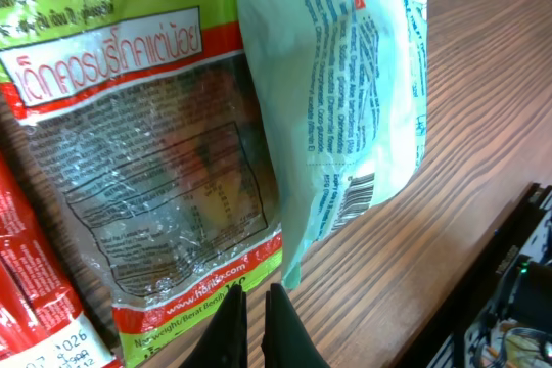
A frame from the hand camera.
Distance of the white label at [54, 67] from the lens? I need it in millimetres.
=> 75 millimetres, roughly.
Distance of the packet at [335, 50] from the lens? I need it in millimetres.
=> 80 millimetres, roughly.
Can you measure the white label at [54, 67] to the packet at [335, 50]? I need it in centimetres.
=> Roughly 6.6 centimetres in a straight line.
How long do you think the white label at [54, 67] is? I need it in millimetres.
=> It's about 48 millimetres long.
